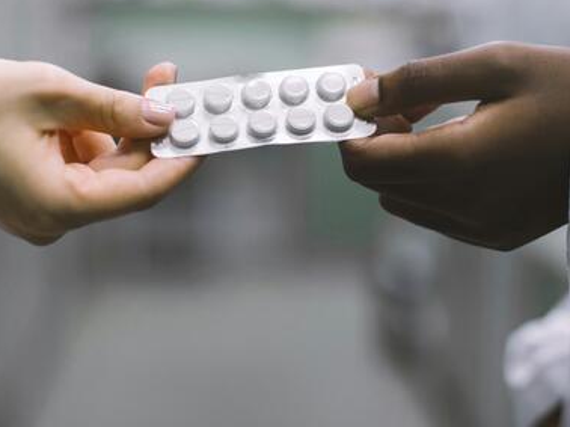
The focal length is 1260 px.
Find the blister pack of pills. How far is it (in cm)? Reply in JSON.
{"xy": [261, 110], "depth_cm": 51.6}
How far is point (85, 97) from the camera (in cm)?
47.2
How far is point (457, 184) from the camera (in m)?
0.48
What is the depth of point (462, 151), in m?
0.47
